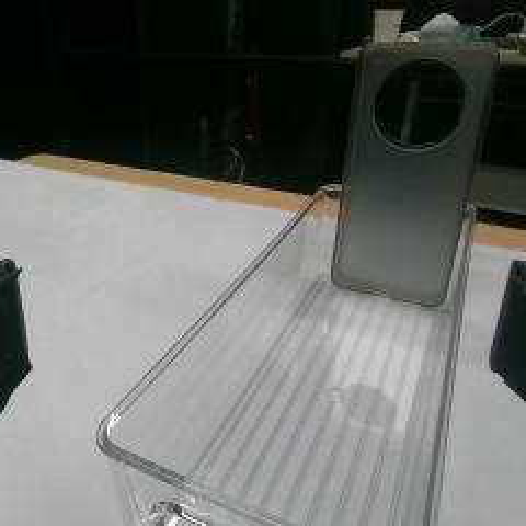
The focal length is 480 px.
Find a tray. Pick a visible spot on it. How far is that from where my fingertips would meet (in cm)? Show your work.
Where the fingertips would meet: at (254, 299), depth ≈ 11.2 cm
Tray: at (279, 428), depth ≈ 24.3 cm
Forward = object depth − fingertip depth = 24.3 − 11.2 = 13.1 cm
Right of the fingertips ≈ 2.3 cm
Down from the fingertips ≈ 7.6 cm
Straight-line distance = √(forward² + right² + down²) = √(13.1² + 2.3² + 7.6²) = 15.3 cm
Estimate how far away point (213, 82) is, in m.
1.973
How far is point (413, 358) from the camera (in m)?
0.287
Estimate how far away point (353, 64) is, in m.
1.064
